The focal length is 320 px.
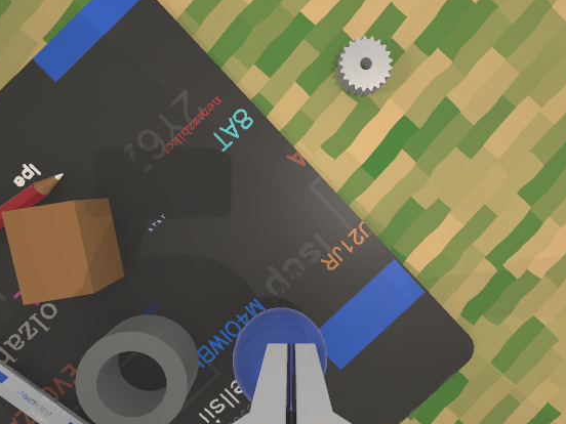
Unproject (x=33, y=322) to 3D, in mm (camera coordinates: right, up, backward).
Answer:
(-127, -56, -167)

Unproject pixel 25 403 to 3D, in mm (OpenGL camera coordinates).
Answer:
(-125, -93, -160)

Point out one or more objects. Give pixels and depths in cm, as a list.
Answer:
- pencil (32, 399): 16.1 cm
- gear (369, 60): 15.0 cm
- block (63, 249): 13.7 cm
- ball (272, 332): 13.2 cm

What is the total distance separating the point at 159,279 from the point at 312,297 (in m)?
0.079

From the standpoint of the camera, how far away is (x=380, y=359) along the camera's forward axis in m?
0.167

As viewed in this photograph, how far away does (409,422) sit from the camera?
0.172 meters

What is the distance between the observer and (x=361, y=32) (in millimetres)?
156

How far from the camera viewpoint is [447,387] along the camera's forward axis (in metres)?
0.171

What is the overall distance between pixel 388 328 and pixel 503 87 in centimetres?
13.9

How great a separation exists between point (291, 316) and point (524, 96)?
162 mm

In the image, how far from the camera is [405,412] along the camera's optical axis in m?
0.169

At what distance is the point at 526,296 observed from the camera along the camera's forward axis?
0.166m

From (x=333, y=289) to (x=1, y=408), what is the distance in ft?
0.601

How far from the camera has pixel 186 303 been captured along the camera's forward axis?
0.543 feet

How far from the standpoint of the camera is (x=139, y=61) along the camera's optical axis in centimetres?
15.6
